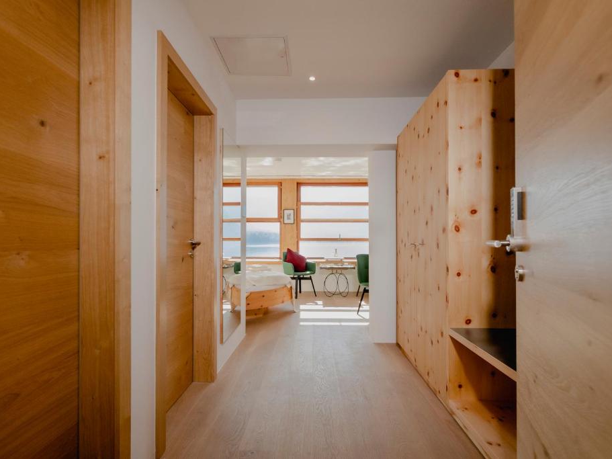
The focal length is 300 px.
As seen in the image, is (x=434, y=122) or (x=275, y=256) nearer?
(x=434, y=122)

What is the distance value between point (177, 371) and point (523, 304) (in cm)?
208

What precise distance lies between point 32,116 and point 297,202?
5935 mm

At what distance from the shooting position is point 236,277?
3261 millimetres

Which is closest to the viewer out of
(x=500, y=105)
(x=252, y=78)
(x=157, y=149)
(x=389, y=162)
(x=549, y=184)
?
(x=549, y=184)

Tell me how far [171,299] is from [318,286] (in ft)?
15.5

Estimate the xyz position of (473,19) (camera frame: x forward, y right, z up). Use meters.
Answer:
(2.04, 1.15, 1.44)

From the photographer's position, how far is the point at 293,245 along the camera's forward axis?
6.81 m

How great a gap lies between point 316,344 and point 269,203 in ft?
14.1

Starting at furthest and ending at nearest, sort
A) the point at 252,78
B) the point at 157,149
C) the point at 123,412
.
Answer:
the point at 252,78
the point at 157,149
the point at 123,412

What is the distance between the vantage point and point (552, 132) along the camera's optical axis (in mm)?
810

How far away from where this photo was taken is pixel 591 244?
65 centimetres

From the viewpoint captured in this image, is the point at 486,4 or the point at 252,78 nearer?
the point at 486,4

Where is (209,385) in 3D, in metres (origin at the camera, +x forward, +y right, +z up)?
(2.28, -0.73, -1.18)

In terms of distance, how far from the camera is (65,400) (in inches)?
44.4

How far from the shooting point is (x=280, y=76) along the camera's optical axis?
2815 millimetres

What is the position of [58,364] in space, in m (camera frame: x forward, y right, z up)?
(1.10, -0.89, -0.49)

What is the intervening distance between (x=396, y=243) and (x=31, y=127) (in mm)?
3034

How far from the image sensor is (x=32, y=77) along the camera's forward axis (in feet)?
3.23

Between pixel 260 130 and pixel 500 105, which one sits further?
pixel 260 130

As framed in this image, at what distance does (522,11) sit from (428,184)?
1.37 m

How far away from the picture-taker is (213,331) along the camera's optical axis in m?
2.36

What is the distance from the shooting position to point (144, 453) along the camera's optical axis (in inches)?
54.8
